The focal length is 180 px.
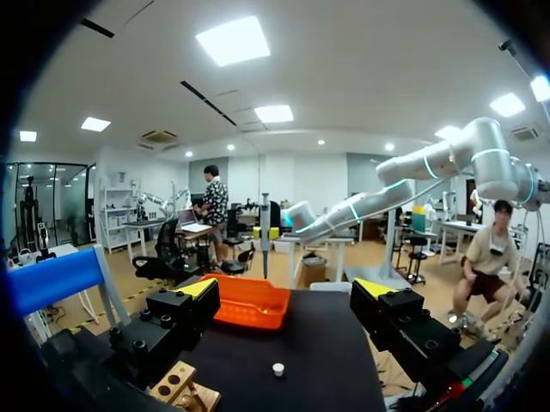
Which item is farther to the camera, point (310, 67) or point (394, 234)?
point (394, 234)

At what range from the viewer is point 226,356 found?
31.1cm

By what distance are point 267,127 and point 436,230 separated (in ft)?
14.71

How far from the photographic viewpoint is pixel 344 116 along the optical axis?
286.7cm

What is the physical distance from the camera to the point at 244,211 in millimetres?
4703

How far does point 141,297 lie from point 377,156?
6344 mm

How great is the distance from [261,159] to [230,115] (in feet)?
8.69

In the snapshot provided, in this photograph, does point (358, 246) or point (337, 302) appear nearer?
point (337, 302)

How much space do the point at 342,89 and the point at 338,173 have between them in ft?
10.64

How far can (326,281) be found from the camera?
2325 mm

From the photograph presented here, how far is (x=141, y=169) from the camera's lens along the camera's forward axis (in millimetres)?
3862

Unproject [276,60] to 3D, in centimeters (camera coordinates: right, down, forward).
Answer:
(-8.0, -168.8, 146.0)

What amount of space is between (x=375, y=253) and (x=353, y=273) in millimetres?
1612

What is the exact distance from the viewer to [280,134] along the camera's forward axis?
3710 mm

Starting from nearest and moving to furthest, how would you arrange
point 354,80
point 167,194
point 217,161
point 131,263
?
point 354,80
point 131,263
point 167,194
point 217,161

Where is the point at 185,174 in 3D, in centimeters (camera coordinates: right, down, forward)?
(-362.2, -148.0, 591.0)

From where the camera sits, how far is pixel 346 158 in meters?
5.04

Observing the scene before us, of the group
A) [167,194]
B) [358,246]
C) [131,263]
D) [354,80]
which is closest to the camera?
[354,80]

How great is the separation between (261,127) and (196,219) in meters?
2.38

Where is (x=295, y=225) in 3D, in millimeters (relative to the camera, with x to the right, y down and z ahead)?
(45, 41, 705)

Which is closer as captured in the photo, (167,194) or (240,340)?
(240,340)

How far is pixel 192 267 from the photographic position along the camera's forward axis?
94.53 inches

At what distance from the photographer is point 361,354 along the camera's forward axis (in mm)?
306
